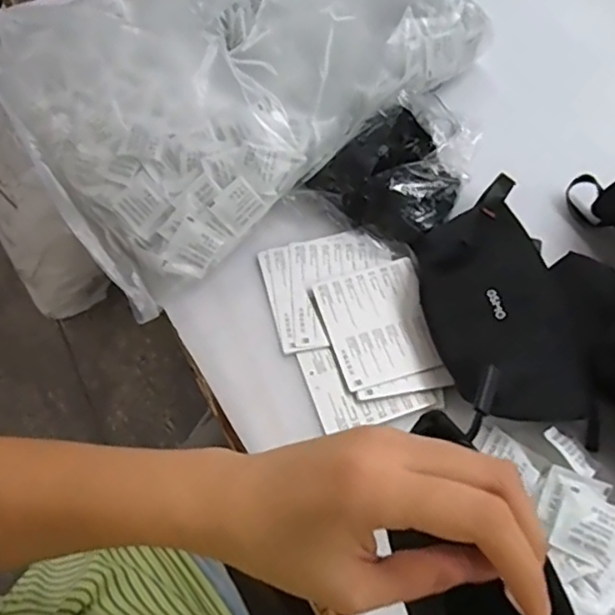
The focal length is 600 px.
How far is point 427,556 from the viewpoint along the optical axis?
0.239 metres

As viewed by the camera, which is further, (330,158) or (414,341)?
(330,158)

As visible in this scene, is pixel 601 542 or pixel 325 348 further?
pixel 325 348

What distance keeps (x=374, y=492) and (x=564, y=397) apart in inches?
11.20

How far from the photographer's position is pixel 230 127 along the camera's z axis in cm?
49.4

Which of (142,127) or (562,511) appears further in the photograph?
(142,127)

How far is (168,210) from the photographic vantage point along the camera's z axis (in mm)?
489

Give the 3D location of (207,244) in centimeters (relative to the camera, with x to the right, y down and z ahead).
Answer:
(-8.5, -5.4, 49.9)

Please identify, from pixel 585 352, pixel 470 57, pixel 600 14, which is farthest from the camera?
pixel 600 14

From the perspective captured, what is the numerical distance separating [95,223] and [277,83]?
0.690ft

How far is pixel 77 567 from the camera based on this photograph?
42.1 centimetres

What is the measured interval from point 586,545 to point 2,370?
45.31 inches

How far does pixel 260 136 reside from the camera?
1.638 ft

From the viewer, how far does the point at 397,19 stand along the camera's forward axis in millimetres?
551

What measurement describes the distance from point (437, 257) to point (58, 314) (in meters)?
1.047

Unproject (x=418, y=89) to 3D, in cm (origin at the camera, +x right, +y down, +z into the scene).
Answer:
(10.9, -21.4, 58.0)

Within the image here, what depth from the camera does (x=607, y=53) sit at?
2.550 ft

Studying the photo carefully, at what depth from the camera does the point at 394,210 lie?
517mm

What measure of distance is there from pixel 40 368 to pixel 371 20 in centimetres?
106.3

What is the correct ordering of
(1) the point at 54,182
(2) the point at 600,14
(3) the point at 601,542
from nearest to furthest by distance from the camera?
1. (3) the point at 601,542
2. (1) the point at 54,182
3. (2) the point at 600,14

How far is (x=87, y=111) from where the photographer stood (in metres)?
0.510

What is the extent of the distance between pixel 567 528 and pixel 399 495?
0.882ft

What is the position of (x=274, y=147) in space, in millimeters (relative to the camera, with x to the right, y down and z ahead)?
(-29, -137, 504)
